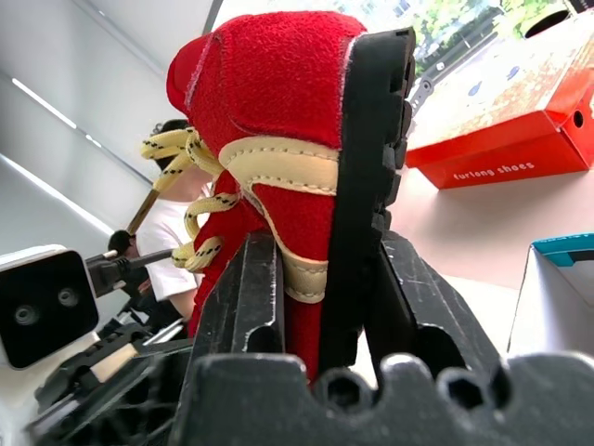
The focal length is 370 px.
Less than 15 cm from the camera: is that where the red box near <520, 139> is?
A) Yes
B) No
B) No

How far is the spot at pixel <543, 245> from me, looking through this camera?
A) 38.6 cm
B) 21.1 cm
B) 21.1 cm

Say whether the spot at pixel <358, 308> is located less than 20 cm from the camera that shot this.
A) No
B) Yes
B) Yes

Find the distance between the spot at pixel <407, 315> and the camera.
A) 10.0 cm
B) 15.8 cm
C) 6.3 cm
C) 6.3 cm

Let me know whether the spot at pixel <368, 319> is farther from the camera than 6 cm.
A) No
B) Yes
B) Yes

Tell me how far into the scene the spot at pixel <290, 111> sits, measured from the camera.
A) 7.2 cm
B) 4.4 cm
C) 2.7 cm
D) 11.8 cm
A) 7.2 cm

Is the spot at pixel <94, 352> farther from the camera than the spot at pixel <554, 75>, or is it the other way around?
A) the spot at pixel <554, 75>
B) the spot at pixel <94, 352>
A) the spot at pixel <554, 75>

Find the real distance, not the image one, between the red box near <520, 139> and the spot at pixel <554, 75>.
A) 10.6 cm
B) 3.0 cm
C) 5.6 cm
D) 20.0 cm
C) 5.6 cm

